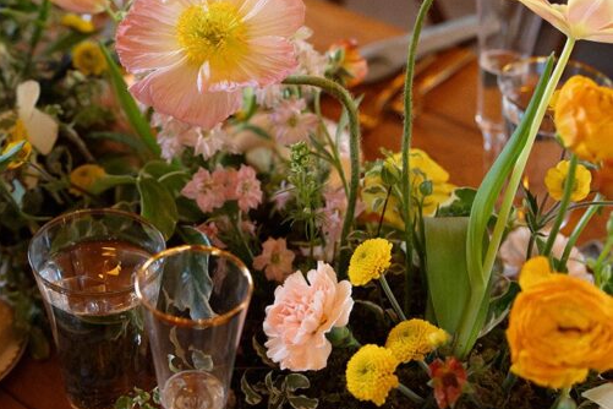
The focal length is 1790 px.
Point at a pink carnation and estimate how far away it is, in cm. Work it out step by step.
Location: (306, 317)
Opposite edges: (280, 367), (332, 267)
Apparent span = √((332 − 280)² + (367 − 267)²) = 113 px
Physical span ≈ 6.7 cm
Distance = focal length × physical span / apparent span = 1790 × 6.7 / 113 = 106.1 cm
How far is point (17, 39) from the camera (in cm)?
144.2
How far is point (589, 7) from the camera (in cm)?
102.6
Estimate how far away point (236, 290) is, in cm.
104.9
